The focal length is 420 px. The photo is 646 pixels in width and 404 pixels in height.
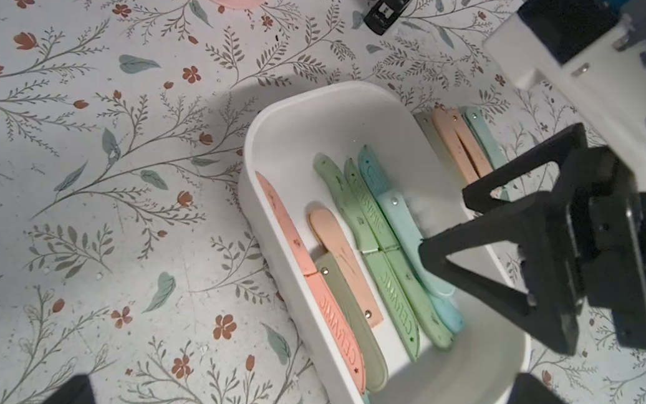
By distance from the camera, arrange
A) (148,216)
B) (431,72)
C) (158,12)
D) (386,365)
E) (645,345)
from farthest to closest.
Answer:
(431,72)
(158,12)
(386,365)
(148,216)
(645,345)

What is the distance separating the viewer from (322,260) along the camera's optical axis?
341mm

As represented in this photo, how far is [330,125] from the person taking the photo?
38.1 centimetres

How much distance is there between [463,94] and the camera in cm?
50.5

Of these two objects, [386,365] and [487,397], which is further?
[386,365]

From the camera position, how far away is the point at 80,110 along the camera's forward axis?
0.305 m

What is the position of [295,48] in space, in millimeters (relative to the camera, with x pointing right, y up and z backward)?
(-29, 149, -418)

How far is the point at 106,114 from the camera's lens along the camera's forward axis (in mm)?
313

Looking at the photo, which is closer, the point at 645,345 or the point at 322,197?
the point at 645,345

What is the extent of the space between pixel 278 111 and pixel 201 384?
0.603 ft

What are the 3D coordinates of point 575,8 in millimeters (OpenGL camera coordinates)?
(108, 78, -179)

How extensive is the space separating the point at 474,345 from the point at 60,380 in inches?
11.67

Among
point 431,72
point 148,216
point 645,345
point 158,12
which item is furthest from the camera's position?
point 431,72

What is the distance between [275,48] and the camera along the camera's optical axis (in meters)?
0.407

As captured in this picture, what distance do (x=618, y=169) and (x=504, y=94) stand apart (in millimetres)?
373

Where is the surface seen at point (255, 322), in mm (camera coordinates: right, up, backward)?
(-50, -81, -314)

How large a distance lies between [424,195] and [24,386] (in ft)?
1.020

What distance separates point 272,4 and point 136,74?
0.550 feet

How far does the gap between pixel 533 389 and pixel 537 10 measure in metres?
0.158

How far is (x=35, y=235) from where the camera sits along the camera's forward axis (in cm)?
26.8

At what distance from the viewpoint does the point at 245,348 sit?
30.5 cm

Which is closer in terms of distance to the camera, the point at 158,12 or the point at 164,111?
the point at 164,111

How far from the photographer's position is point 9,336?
24.7 centimetres
